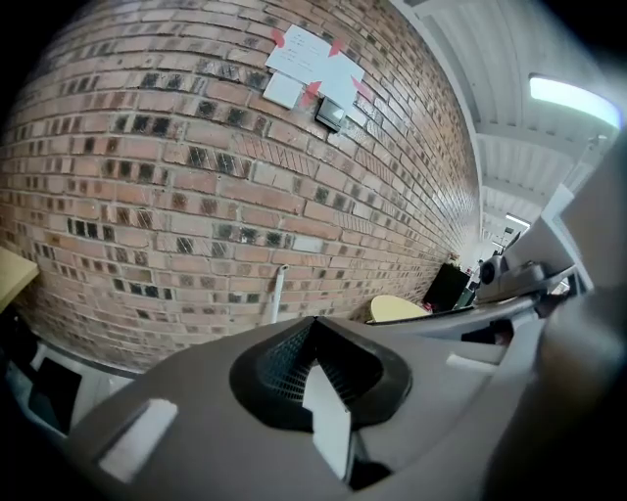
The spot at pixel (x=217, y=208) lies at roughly 34.5 centimetres from the camera.
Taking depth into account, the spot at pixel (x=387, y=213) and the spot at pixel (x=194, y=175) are 75.8 centimetres apart.
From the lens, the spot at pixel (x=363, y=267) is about 74.8 centimetres away.
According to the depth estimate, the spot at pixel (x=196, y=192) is 30.3 centimetres from the camera.
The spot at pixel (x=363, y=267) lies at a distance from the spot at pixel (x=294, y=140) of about 64.4 centimetres.
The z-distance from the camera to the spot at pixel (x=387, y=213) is 66.9 centimetres.
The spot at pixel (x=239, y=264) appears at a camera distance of 43.7 centimetres.
